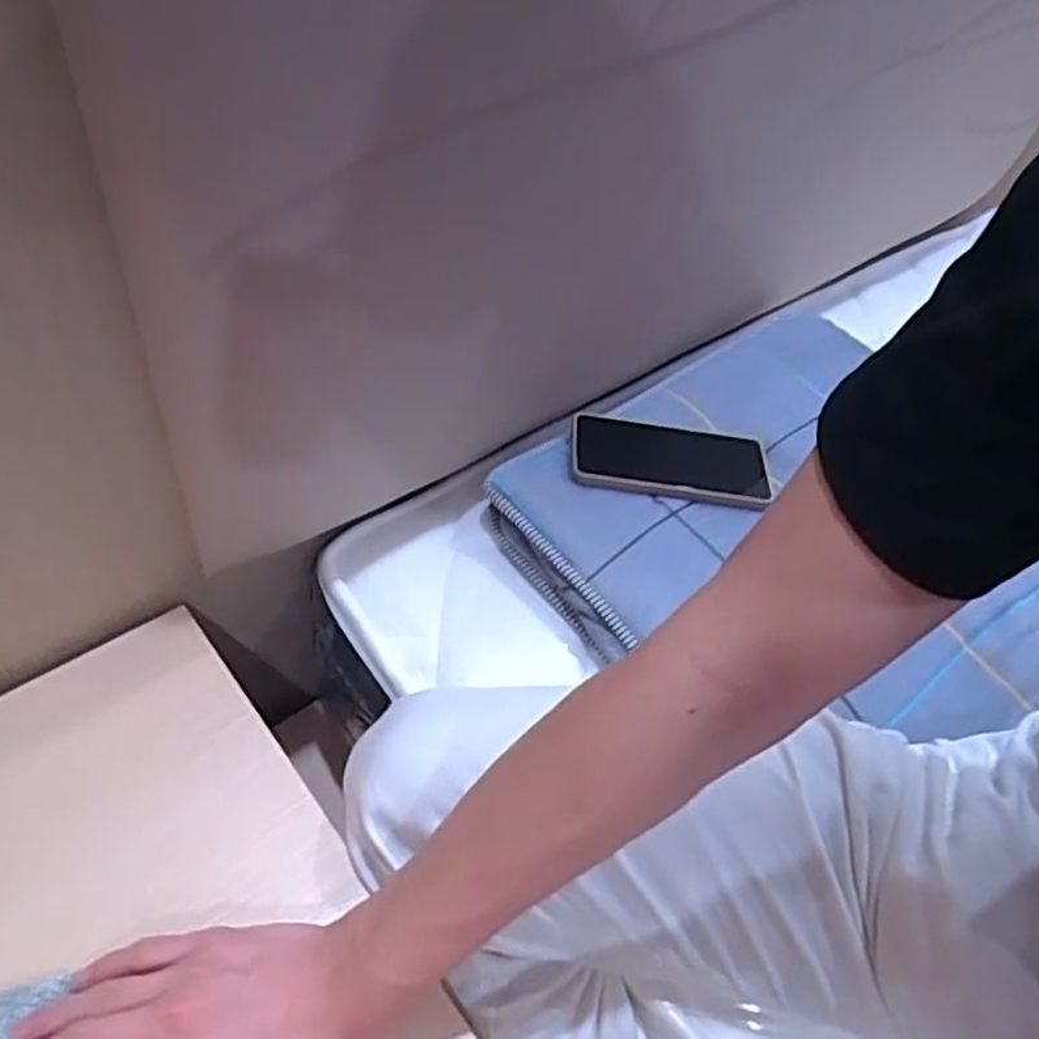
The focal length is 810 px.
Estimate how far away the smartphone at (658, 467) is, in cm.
68.3
